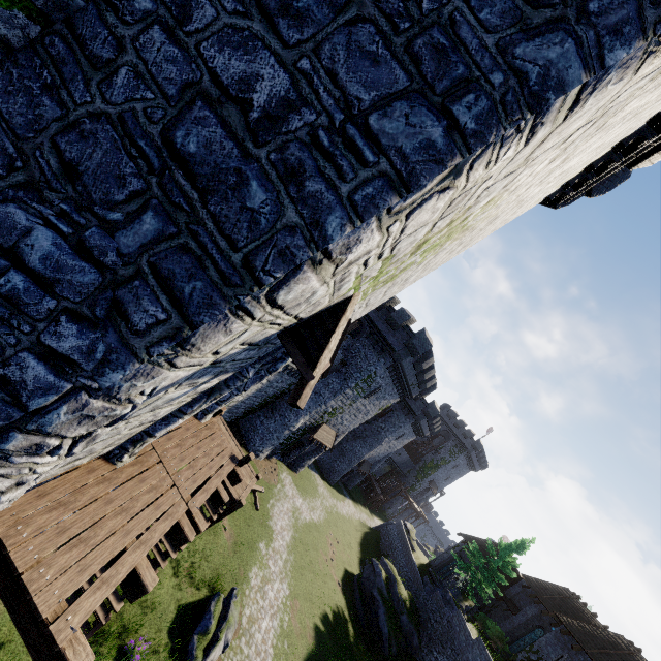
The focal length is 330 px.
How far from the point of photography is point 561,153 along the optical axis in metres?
4.65

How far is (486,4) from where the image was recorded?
2.70 metres

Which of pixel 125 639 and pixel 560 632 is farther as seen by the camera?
pixel 560 632

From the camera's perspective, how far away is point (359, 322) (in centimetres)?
3112

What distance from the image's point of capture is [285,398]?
89.9 ft

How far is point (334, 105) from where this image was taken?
2.70 meters

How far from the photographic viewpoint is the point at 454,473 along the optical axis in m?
67.9

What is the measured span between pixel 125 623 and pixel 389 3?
1618 cm

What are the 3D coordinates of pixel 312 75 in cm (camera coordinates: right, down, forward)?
(-15, -209, 272)

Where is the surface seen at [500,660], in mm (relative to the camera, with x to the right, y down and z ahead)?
(13711, 26630, 26672)

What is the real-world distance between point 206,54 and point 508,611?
4763 centimetres

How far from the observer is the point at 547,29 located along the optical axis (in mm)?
2668

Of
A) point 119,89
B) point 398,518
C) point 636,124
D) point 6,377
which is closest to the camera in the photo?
point 6,377

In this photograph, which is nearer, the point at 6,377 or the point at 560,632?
the point at 6,377

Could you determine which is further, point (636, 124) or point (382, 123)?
point (636, 124)

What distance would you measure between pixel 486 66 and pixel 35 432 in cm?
471

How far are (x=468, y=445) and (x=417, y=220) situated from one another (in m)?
70.2

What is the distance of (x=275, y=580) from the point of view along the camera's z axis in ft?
64.6

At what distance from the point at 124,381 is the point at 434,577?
41.6 meters

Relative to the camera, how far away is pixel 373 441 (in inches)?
1725

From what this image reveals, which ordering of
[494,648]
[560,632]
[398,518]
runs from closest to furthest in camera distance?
1. [560,632]
2. [494,648]
3. [398,518]

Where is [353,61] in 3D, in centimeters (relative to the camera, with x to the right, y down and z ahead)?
(19, -221, 271)

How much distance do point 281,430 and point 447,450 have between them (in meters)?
49.9
